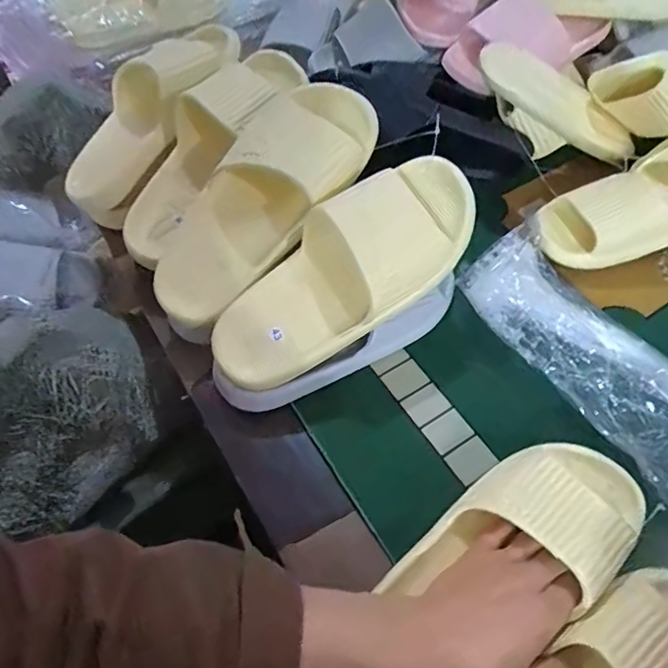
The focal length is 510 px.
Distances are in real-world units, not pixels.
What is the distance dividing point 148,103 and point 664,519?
0.65m

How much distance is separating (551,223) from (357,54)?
1.262ft

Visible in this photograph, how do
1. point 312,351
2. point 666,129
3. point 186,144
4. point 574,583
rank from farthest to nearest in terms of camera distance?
point 666,129 → point 186,144 → point 312,351 → point 574,583

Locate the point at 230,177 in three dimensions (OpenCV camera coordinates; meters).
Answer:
(-0.092, -0.141, 0.454)

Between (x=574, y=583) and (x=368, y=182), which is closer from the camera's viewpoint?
(x=574, y=583)

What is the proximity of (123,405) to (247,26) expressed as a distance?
0.72 meters

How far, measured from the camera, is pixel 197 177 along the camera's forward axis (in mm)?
569

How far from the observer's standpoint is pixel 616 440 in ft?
1.38

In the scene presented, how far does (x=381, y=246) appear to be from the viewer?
42.9cm

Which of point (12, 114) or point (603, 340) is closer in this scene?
point (603, 340)

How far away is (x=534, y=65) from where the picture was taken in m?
0.58

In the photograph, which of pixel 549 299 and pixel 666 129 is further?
pixel 666 129

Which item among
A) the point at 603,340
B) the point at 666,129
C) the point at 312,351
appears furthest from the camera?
the point at 666,129

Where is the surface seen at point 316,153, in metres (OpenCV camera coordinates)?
(-0.016, -0.160, 0.449)

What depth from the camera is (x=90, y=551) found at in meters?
0.30

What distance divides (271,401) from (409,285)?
0.16 meters

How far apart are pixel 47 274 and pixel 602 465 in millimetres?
665

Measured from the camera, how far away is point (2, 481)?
0.49 metres

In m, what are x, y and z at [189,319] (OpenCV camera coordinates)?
(-0.130, -0.013, 0.453)

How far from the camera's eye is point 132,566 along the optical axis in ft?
0.99

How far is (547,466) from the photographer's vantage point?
394 millimetres

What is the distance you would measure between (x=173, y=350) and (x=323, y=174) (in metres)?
0.22

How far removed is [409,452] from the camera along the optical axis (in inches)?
17.20
